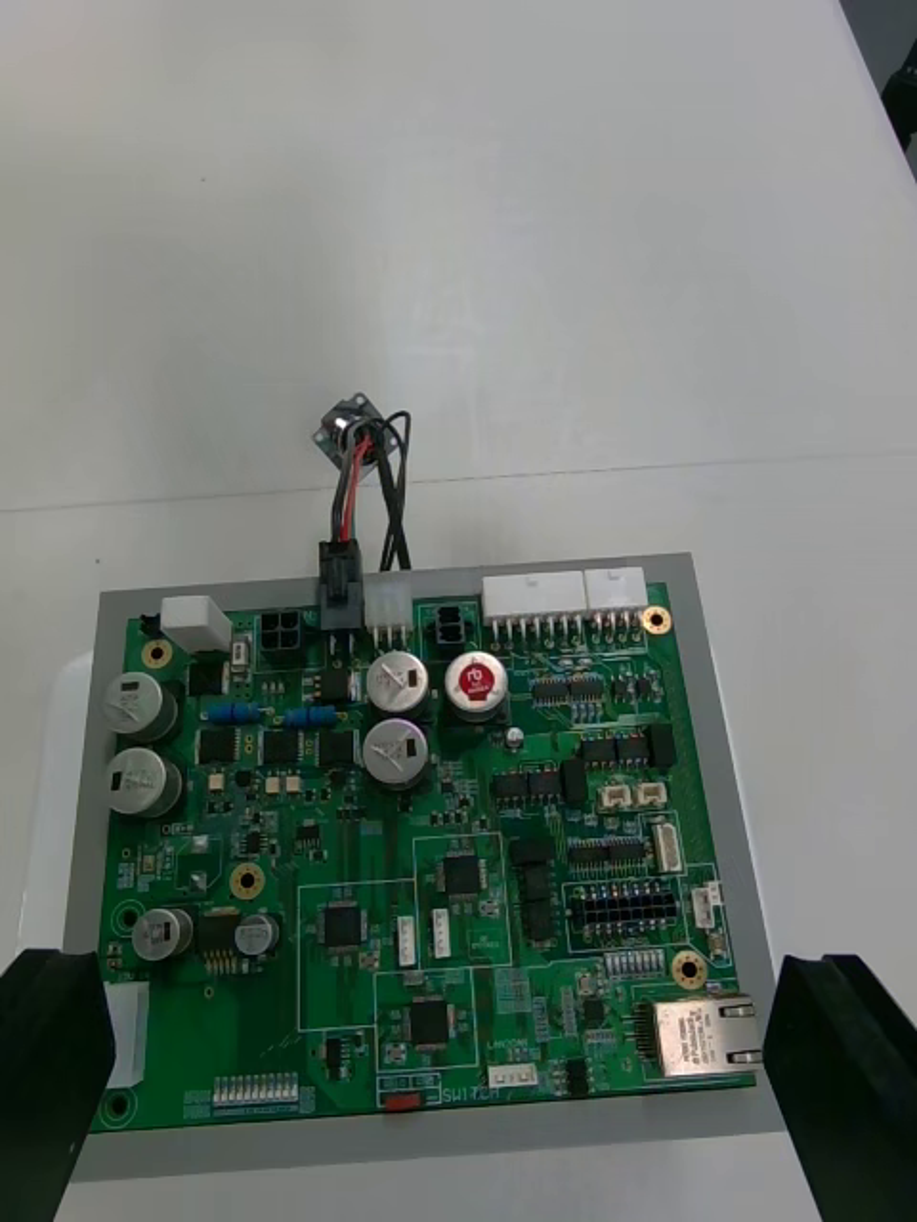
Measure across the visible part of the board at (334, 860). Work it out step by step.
True size ≈ 17.5 cm
Edges: (105, 876), (711, 834)
Apparent size = sqrt((711 - 105)^2 + (876 - 834)^2) = 607 px
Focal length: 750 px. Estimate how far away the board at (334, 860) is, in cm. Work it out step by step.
Distance from the camera = focal length * true size / apparent size = 750 * 17.5 / 607 = 21.6 cm
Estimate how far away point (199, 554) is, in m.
0.407
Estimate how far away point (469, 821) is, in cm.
21.8
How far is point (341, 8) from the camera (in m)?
0.601
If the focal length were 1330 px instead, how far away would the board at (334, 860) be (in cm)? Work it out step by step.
Distance from the camera = focal length * true size / apparent size = 1330 * 17.5 / 607 = 38.3 cm
